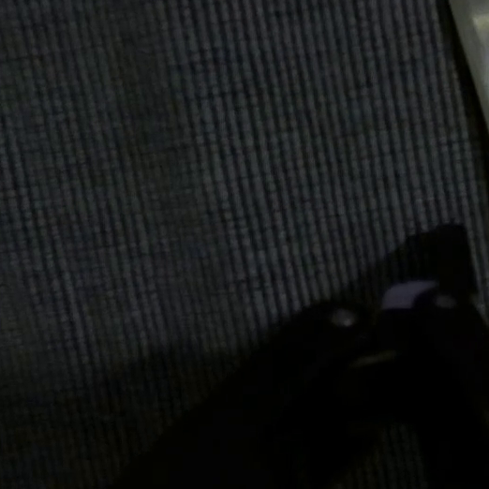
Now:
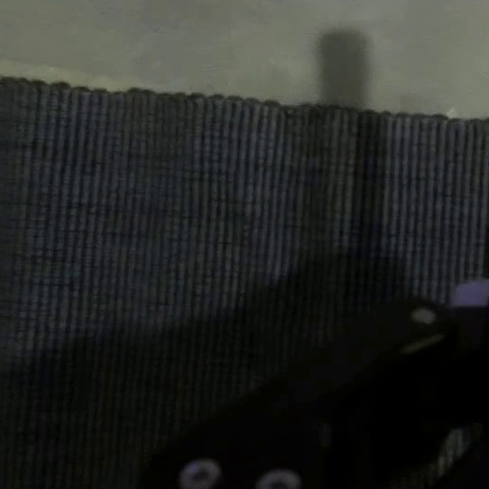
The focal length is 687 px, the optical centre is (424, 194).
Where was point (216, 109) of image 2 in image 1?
out of view
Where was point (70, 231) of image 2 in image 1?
[226, 23]
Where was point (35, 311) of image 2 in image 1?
[213, 133]
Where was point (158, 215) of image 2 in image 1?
out of view
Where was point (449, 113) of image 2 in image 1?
out of view
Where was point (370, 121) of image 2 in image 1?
out of view
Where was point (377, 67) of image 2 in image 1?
out of view
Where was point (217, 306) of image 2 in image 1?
[436, 70]
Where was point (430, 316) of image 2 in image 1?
on the gripper
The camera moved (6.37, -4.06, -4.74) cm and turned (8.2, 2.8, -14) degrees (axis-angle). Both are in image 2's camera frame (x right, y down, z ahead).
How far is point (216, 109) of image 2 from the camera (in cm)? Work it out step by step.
Match in image 1: out of view, so can't triangulate
Estimated depth ≈ 21.5 cm
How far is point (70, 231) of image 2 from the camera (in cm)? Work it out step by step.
Match in image 1: (226, 23)
Lens distortion: small
Corrected for the turn = (226, 23) rotated by (-8.2, -2.8, 14) degrees = (231, 76)
Parallax in x = 231 - 70 = 161 px
Pixels from centre = 231 - 424 = -193 px
Depth = (focal length × move right - pixels from centre × move ahead) / parallax = (687 × 6.37 - (-193) × (-4.74)) / 161 = (4376.19 - 914.82) / 161 = 3461.37 / 161 = 21.5 cm
